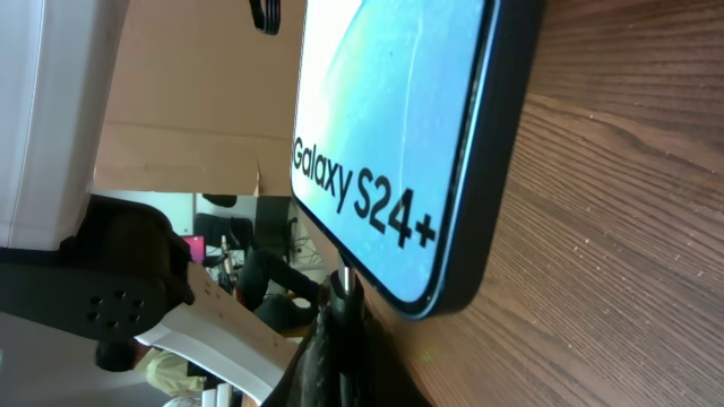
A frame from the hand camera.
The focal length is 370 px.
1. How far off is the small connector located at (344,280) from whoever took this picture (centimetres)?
9.1 cm
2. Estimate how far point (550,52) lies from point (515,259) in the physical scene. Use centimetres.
17.2 cm
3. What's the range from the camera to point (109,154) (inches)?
30.6 in
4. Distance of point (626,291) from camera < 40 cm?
yep
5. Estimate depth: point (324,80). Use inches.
3.4 in
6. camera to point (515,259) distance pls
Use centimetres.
32.0 cm
